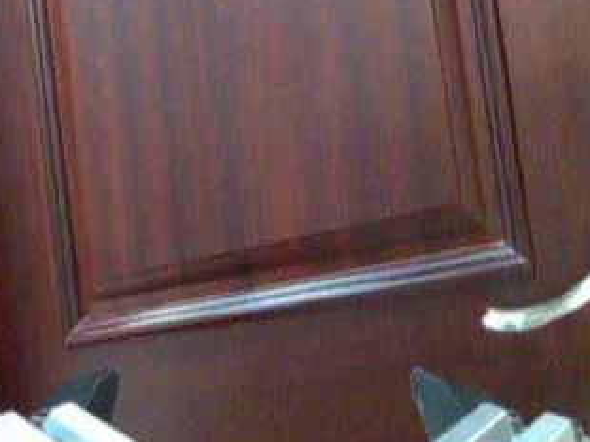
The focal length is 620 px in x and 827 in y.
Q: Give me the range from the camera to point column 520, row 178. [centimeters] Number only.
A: 46.3
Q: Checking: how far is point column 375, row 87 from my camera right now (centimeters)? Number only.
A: 49.5
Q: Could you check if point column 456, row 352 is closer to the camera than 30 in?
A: yes
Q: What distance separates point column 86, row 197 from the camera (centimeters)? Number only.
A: 59.8
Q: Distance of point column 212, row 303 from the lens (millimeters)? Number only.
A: 551
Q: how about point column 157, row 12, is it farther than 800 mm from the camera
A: no
